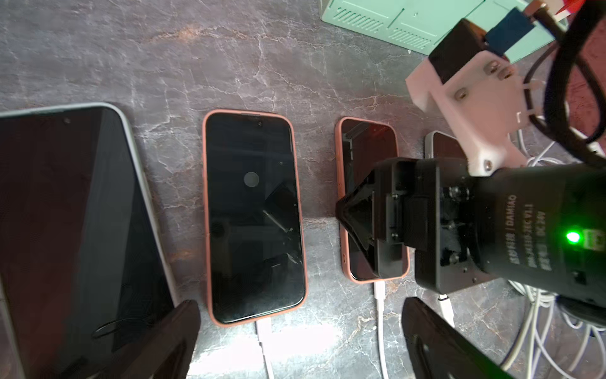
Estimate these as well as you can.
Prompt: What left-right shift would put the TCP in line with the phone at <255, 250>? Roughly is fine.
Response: Left 0.03 meters.

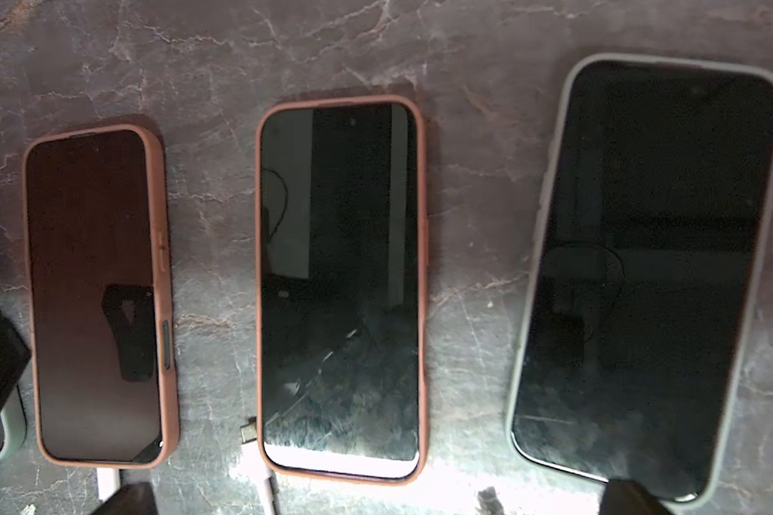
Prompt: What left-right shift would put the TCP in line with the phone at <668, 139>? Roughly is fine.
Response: Right 0.11 meters.

